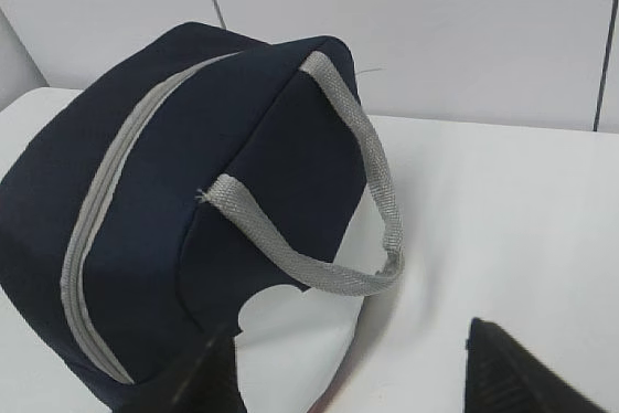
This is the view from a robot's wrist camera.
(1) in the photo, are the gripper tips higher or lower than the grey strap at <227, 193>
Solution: In the photo, the gripper tips appear lower than the grey strap at <227, 193>.
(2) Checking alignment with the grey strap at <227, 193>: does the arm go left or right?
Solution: Left for the grey strap at <227, 193>.
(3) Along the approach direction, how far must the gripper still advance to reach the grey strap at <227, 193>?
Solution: 12.6 cm forward.
